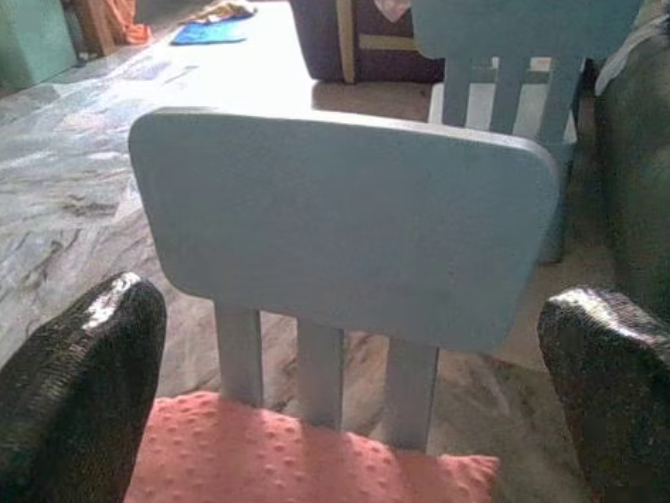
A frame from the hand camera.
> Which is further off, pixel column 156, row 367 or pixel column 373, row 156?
pixel column 373, row 156
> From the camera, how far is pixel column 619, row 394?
~7.9 cm
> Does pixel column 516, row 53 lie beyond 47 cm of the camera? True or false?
true
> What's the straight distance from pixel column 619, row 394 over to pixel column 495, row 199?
~38.2 cm
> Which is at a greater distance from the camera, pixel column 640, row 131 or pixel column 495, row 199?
pixel column 640, row 131
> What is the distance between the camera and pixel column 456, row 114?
~114.1 cm
